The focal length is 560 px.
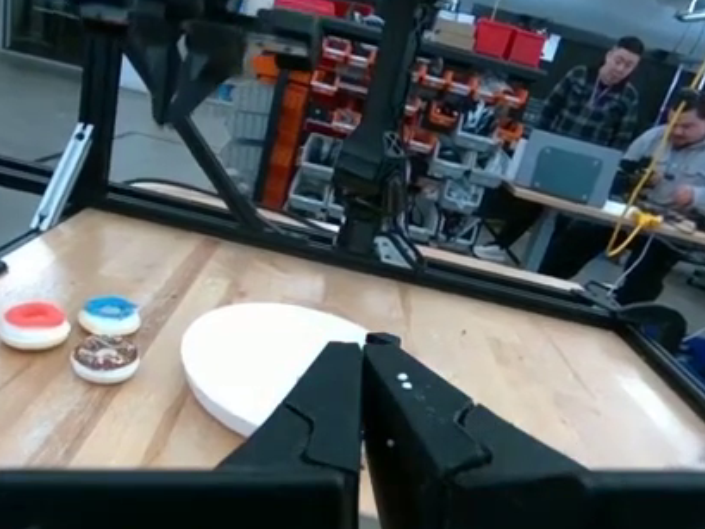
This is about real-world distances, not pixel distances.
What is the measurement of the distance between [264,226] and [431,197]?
1.522 meters

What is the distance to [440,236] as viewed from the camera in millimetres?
2172

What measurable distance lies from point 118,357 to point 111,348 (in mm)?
10

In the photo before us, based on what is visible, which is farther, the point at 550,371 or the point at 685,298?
the point at 685,298

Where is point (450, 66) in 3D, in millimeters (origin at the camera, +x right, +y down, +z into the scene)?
(347, -709, 2032)

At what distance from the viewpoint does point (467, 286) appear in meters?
0.739

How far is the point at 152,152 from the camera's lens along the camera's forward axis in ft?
10.719

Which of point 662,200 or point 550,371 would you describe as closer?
point 550,371

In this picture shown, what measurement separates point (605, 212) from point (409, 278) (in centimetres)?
153.1

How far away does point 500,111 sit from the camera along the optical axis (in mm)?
2064

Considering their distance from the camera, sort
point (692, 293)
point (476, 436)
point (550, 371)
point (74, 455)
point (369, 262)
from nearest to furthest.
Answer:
point (476, 436) → point (74, 455) → point (550, 371) → point (369, 262) → point (692, 293)

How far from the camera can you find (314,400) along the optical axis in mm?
75

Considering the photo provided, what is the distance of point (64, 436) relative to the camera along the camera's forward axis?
32.5 centimetres

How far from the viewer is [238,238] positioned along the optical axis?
711 millimetres

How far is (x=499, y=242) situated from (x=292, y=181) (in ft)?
2.914

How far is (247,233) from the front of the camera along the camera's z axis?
28.01 inches

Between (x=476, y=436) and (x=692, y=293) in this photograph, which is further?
(x=692, y=293)

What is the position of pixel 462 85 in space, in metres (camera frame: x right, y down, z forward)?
(0.389, -0.639, 2.028)

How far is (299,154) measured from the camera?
232.5 cm

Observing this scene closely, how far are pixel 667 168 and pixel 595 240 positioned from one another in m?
0.373

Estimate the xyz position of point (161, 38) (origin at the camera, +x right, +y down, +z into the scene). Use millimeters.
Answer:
(-132, -156, 374)

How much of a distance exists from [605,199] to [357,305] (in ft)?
5.725

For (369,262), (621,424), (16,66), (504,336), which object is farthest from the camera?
(16,66)
